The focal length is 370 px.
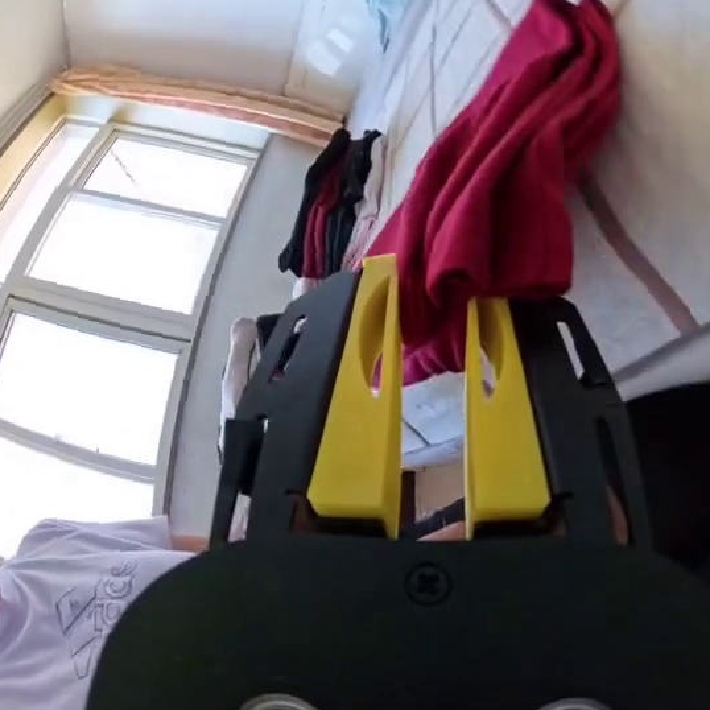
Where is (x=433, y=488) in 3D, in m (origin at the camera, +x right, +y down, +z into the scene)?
(0.326, 0.599, 1.564)

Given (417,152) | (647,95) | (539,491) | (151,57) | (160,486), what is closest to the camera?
(539,491)

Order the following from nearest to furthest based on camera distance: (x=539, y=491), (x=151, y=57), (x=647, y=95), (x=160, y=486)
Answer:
(x=539, y=491)
(x=647, y=95)
(x=160, y=486)
(x=151, y=57)

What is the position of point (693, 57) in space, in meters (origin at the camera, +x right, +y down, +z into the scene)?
(0.146, -0.132, 0.080)

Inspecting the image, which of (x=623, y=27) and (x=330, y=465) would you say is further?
(x=623, y=27)

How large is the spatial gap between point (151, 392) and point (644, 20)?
204.1 cm

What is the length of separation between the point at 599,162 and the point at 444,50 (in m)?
0.53

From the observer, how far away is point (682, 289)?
5.26 inches

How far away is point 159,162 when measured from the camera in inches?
86.08

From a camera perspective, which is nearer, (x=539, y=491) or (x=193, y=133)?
(x=539, y=491)

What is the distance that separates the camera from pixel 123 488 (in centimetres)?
158.0

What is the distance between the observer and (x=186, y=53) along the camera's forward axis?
185.1 centimetres

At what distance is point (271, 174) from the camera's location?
2095mm

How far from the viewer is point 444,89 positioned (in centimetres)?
43.6

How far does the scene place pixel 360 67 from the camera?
1.90 meters

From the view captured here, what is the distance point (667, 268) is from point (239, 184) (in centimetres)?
261.4

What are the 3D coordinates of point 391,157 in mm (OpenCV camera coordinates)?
(63, -405, 690)

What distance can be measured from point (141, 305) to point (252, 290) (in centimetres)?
62.8

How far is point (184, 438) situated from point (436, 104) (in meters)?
1.61

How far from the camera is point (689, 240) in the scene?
119 mm

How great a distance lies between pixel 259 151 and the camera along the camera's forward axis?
92.10 inches

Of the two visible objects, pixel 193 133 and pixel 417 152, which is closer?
pixel 417 152

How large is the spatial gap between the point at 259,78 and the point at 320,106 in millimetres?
472
